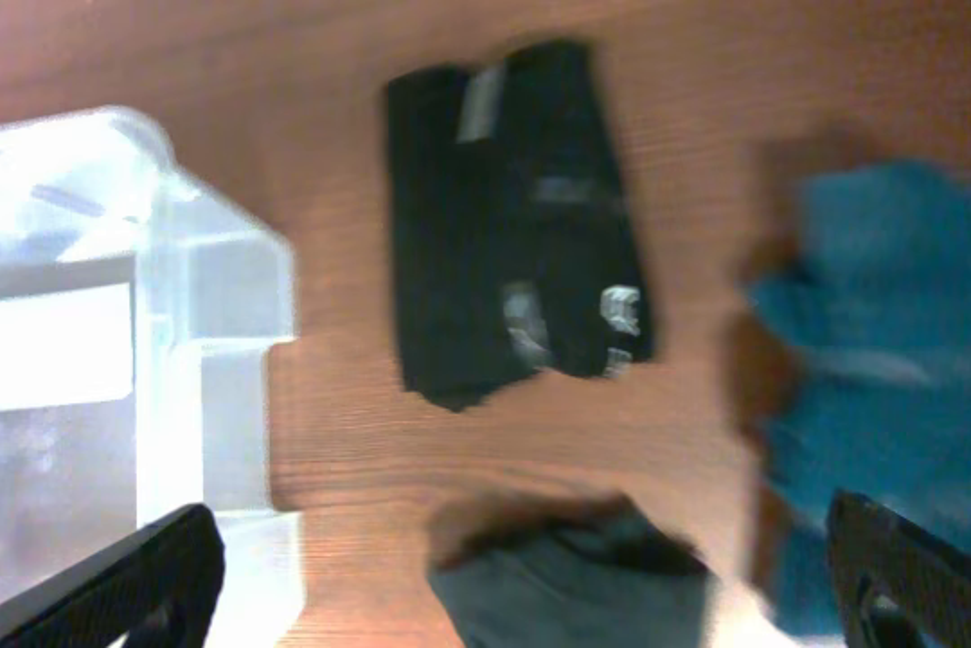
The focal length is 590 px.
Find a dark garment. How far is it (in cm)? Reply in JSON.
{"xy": [572, 585], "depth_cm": 29.6}
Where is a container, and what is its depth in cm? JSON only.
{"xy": [114, 306], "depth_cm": 38.4}
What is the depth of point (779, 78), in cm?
33.4
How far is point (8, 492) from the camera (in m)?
0.383
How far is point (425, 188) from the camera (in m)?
0.319
